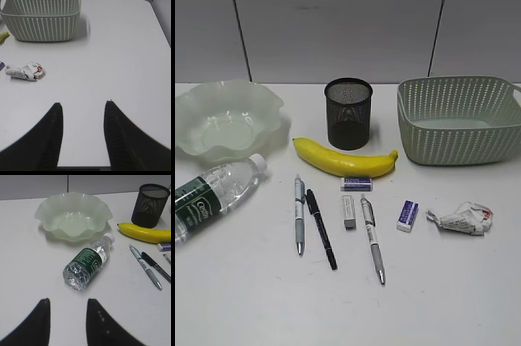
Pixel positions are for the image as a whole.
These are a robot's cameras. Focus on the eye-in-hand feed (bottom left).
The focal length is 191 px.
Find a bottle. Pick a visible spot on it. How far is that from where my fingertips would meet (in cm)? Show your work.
Where the fingertips would meet: at (67, 311), depth: about 12.0 cm
Bottle: at (89, 263), depth: about 41.2 cm
Forward = object depth - fingertip depth = 41.2 - 12.0 = 29.2 cm
Right of the fingertips: about 5.3 cm
Down from the fingertips: about -2.6 cm
Distance = sqrt(forward^2 + right^2 + down^2) = sqrt(29.2^2 + 5.3^2 + (-2.6)^2) = 29.8 cm
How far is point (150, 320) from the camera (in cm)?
37.7
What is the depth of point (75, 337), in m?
0.355
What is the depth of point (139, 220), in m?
0.569
